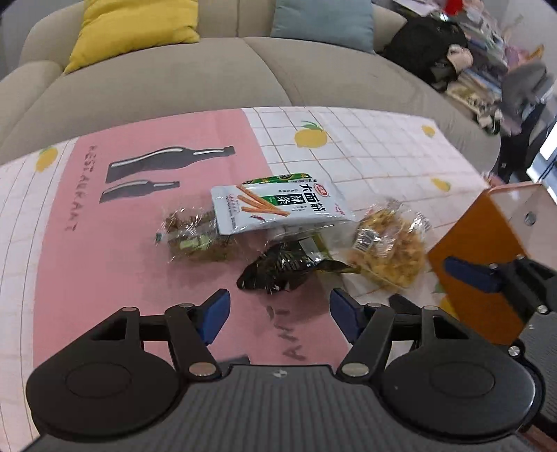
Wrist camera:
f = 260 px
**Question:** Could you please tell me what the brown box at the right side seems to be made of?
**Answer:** It seems to be made of cardboard.

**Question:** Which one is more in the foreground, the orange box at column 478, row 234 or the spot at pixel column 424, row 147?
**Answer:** The orange box at column 478, row 234

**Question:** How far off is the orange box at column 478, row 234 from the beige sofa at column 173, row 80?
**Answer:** 23.2 inches

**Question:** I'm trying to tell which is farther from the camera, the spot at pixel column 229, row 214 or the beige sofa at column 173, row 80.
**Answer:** The beige sofa at column 173, row 80

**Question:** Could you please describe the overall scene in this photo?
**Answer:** A table with a pink runner holds a small cluster of packets and other items, with a black gripper reaching in from the bottom edge. Behind the table is a beige sofa with a yellow cushion and a grey-blue one. A brown box stands at the right, and some dark and pale items are visible in the upper right background.

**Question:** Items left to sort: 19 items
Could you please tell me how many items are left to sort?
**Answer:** There are 19 items left to sort.

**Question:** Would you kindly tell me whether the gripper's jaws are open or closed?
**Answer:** They are open.

